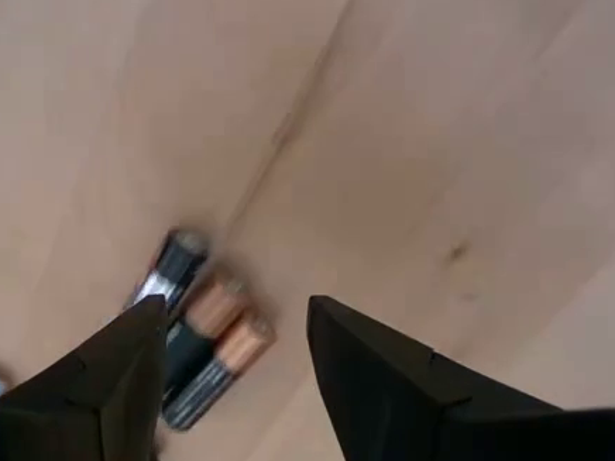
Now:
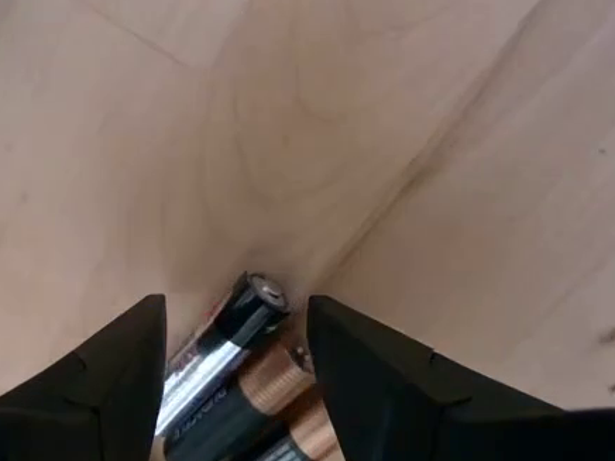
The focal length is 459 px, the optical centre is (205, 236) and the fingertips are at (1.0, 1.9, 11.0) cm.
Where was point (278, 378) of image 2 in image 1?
[215, 308]
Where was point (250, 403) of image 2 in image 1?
[195, 331]
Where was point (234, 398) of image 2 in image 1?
[184, 328]
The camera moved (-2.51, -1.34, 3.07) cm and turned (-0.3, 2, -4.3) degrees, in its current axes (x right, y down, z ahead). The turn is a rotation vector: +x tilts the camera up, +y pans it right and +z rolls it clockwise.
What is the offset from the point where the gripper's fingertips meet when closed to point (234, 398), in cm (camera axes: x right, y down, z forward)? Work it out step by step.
In image 1: (184, 328)
Lens distortion: small
Without the rotation = (184, 328) rotated by (0.3, -2, 4.3) degrees = (161, 323)
Parallax in y = 323 - 398 = -75 px
Pixels from centre = 323 - 236 = 87 px
Depth = (focal length · move down - pixels from centre · move ahead) / parallax = (459 · (-1.34) - 87 · 3.07) / (-75) = (-615.06 - 267.09) / (-75) = -882.15 / (-75) = 11.8 cm
Right of the camera = (x - centre x) · depth / focal length = (234 - 205) · 11.8 / 459 = 0.7 cm
Down from the camera = (y - centre y) · depth / focal length = (398 - 236) · 11.8 / 459 = 4.2 cm
Offset = (right, down, depth) - fingertips = (0.7, 4.2, 11.8) - (1.0, 1.9, 11.0) = (-0.3, 2.3, 0.8) cm
Between the fingers? no
